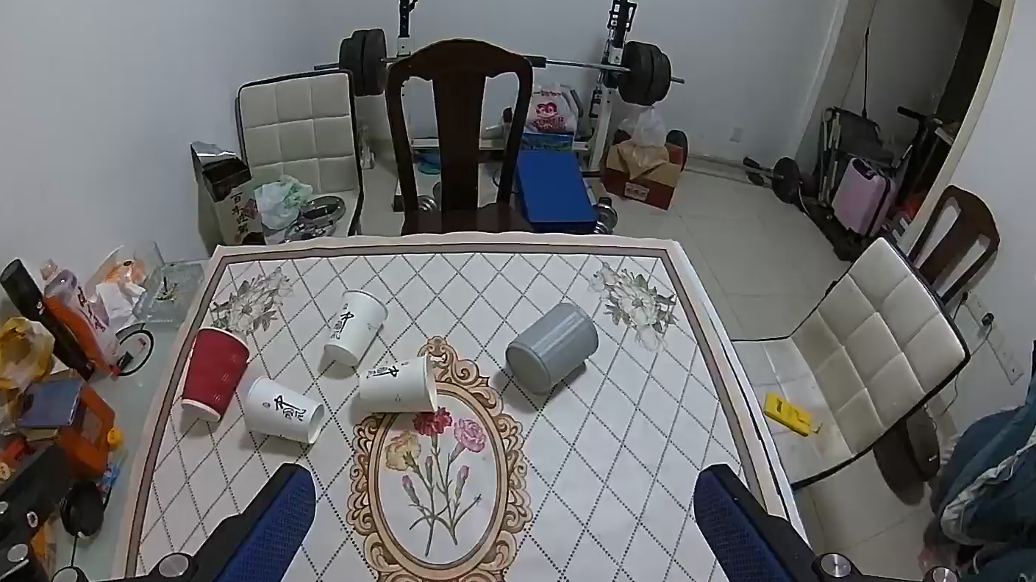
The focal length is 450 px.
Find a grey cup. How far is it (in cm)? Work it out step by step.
Position in the image: (563, 337)
Opposite edges: (516, 378), (588, 317)
Apparent size = sqrt((588 - 516)**2 + (378 - 317)**2) = 94 px
Real size ~ 12.4 cm
Depth = focal length * real size / apparent size = 450 * 12.4 / 94 = 59.4 cm
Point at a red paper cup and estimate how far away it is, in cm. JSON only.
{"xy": [220, 353], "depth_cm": 52.6}
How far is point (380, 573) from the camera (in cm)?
43.4
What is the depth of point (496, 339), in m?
0.654
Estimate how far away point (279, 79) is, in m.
1.143
